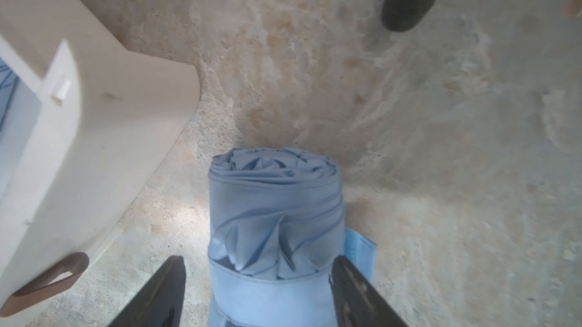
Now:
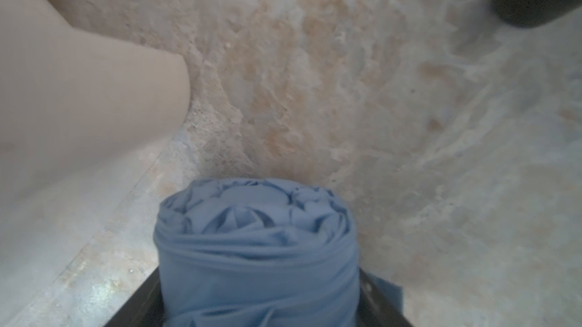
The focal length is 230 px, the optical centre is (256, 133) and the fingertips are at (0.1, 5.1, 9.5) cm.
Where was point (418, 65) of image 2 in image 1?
[342, 60]
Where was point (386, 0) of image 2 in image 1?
[317, 21]
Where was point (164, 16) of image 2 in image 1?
[183, 42]
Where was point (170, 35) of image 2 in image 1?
[187, 53]
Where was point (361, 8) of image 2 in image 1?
[302, 27]
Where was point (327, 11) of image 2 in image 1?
[281, 31]
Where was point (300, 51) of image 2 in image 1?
[267, 57]
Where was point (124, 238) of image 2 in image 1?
[160, 192]
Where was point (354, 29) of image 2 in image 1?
[299, 40]
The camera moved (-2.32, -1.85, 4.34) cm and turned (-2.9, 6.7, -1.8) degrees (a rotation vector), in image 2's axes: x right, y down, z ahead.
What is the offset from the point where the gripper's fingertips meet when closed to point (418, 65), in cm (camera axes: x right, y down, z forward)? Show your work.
In image 1: (342, 60)
Lens distortion: small
Without the rotation = (342, 60) rotated by (2.9, -6.7, 1.8) degrees = (316, 52)
Shift in x = 316 - 418 = -102 px
Pixels from centre = 316 - 256 = 60 px
Depth = (focal length * move right - pixels from centre * move ahead) / shift = (230 * (-2.32) - 60 * 4.34) / (-102) = (-533.6 - 260.4) / (-102) = -794 / (-102) = 7.8 cm
Right of the camera = (x - centre x) * depth / focal length = (418 - 256) * 7.8 / 230 = 5.5 cm
Down from the camera = (y - centre y) * depth / focal length = (65 - 133) * 7.8 / 230 = -2.3 cm
Offset = (right, down, depth) - fingertips = (5.5, -2.3, 7.8) - (0.1, 5.1, 9.5) = (5.4, -7.4, -1.7) cm
Between the fingers? no
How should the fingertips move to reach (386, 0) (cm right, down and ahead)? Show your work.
In image 1: (317, 21)
Lens distortion: small
Without the rotation = (317, 21) rotated by (2.9, -6.7, 1.8) degrees = (294, 11)
Shift in x = 294 - 386 = -92 px
Pixels from centre = 294 - 256 = 38 px
Depth = (focal length * move right - pixels from centre * move ahead) / shift = (230 * (-2.32) - 38 * 4.34) / (-92) = (-533.6 - 164.92) / (-92) = -698.52 / (-92) = 7.6 cm
Right of the camera ~ 4.3 cm
Down from the camera ~ -4.1 cm
Offset = (right, down, depth) - fingertips = (4.3, -4.1, 7.6) - (0.1, 5.1, 9.5) = (4.2, -9.2, -1.9) cm
Between the fingers? no
